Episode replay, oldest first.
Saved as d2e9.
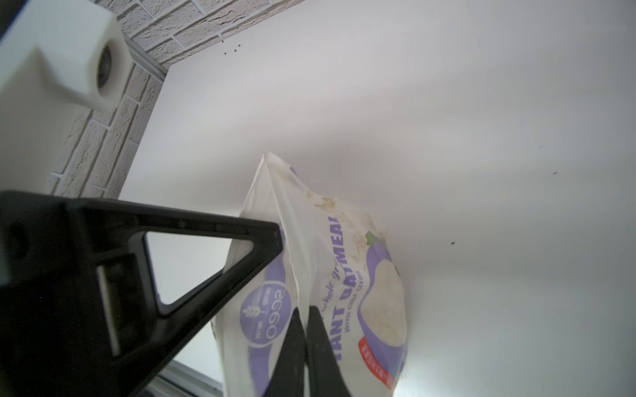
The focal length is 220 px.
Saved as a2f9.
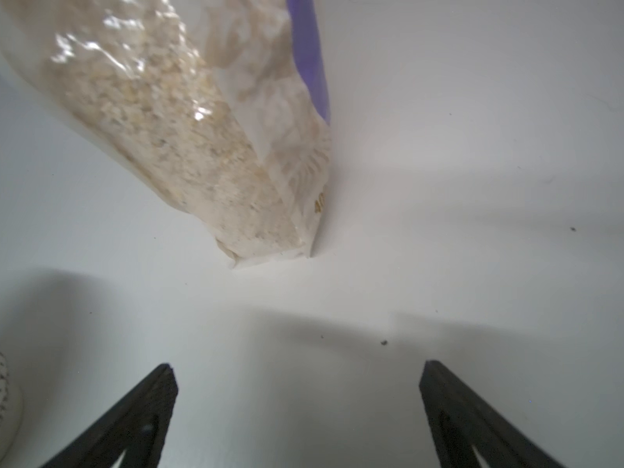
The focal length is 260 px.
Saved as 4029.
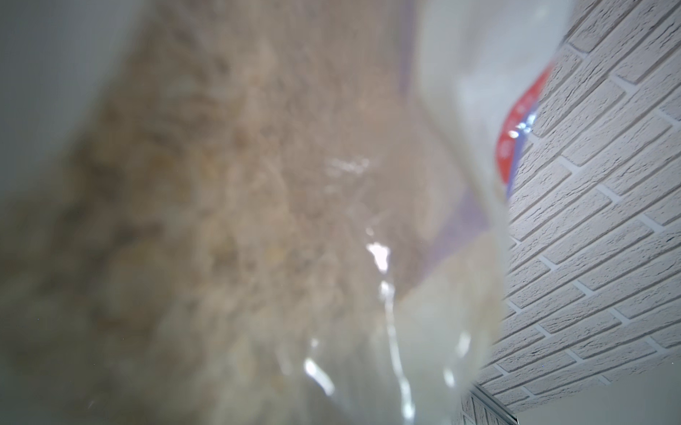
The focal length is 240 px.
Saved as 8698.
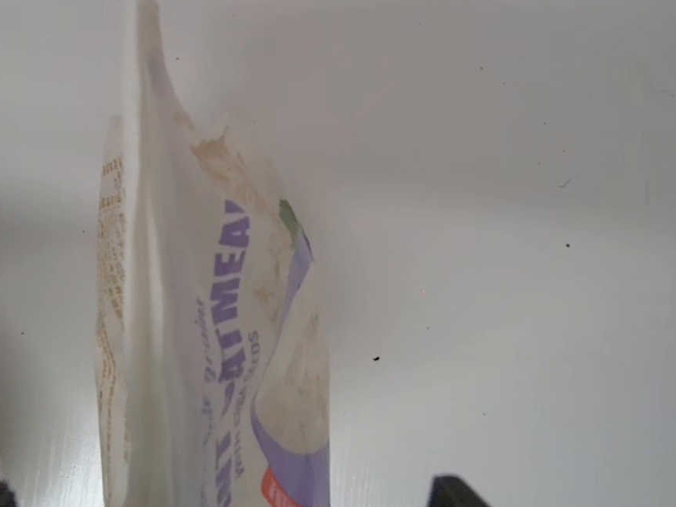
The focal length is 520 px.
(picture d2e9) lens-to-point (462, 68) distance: 30.5 centimetres
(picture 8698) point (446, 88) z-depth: 29.3 centimetres
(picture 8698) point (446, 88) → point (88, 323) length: 22.1 centimetres
